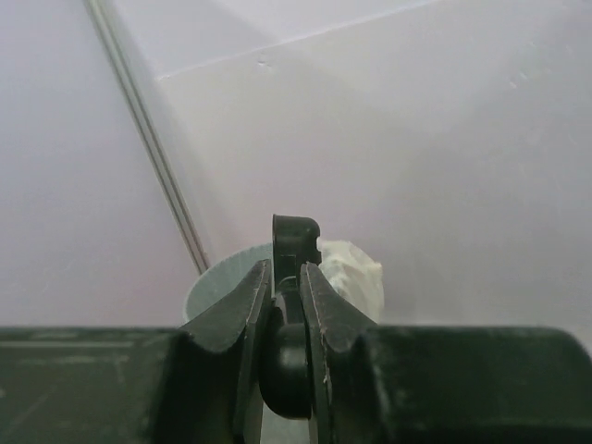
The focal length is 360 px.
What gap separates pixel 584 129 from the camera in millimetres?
465

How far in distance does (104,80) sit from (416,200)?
694 millimetres

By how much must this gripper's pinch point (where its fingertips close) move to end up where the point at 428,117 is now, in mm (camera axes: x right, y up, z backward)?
(213, 183, -404)

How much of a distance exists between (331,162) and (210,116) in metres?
0.28

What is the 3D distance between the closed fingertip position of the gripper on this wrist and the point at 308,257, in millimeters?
48

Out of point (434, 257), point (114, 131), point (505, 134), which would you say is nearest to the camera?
point (505, 134)

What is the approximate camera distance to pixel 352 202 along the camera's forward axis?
69.0cm

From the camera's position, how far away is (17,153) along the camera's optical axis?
65.1cm

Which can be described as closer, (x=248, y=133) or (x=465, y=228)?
(x=465, y=228)

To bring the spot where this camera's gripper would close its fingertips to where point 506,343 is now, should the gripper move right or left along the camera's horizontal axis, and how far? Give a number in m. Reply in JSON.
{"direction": "right", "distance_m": 0.022}

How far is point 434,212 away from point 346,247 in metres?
0.18

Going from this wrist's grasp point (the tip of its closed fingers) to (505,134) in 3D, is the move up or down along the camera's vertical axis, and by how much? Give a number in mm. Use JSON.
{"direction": "up", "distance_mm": 148}

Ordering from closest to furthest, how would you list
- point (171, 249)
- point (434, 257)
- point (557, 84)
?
point (557, 84)
point (434, 257)
point (171, 249)

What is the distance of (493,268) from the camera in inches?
24.26

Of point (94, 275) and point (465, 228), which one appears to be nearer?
point (465, 228)

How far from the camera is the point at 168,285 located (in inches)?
36.82

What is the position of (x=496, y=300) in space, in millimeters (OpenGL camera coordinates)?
(365, -131, -641)

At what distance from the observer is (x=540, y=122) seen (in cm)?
48.5

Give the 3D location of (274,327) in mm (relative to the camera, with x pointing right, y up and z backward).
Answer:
(-5, -29, -103)

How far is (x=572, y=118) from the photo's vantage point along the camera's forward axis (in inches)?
18.37

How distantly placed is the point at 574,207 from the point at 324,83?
420mm

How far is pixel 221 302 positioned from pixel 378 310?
47.6cm

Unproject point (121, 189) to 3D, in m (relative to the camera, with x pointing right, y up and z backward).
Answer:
(-0.385, 0.084, -0.821)

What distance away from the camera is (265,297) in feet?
0.36

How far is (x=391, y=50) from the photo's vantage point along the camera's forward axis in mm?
534

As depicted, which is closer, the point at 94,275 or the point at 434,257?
the point at 434,257

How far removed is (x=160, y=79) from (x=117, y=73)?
0.11 metres
